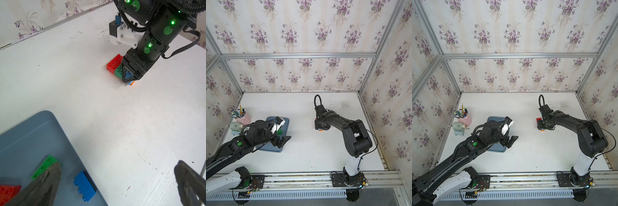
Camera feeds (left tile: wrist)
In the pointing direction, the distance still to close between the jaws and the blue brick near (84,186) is 6.7 centimeters.
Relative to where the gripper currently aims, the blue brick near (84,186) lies 6.7 centimeters to the left and 15.0 centimeters down.
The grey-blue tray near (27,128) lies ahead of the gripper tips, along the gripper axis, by 16.2 centimeters.
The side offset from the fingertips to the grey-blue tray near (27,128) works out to 22.3 centimeters to the left.
